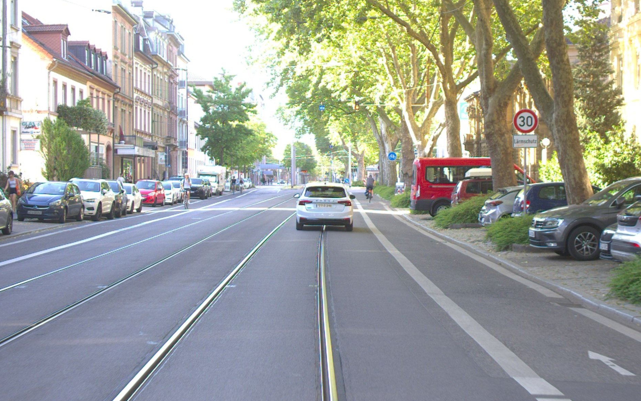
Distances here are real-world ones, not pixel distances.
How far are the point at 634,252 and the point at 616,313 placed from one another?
3351mm

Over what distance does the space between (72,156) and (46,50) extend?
20.5ft

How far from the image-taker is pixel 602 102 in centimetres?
5691

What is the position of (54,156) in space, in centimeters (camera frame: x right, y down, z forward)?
(-1519, -248, 6688)

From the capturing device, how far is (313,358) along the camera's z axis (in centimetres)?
1015

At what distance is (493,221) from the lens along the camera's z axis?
3373 centimetres

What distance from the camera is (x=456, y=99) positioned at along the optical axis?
175 ft

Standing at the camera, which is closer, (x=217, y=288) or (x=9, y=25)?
(x=217, y=288)

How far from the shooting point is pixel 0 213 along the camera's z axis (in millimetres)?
31574

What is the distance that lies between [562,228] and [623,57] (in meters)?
45.2

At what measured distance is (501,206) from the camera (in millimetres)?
33405

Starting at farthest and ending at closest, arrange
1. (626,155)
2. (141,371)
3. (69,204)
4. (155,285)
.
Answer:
(626,155) > (69,204) > (155,285) > (141,371)

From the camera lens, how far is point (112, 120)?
74.6 m

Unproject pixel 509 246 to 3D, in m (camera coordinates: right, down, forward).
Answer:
(4.38, 1.07, 27.08)

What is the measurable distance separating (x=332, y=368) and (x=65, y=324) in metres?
3.81

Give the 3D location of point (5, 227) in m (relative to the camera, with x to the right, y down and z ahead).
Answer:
(-8.74, 0.75, 32.46)

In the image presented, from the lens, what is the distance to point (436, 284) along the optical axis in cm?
1793

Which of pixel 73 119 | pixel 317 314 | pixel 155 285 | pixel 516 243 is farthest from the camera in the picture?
pixel 73 119

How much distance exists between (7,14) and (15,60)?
2308mm

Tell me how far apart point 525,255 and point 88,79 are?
54.7 m

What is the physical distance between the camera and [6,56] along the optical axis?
185ft

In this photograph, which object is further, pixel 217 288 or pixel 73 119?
pixel 73 119

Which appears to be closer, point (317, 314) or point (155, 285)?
point (317, 314)
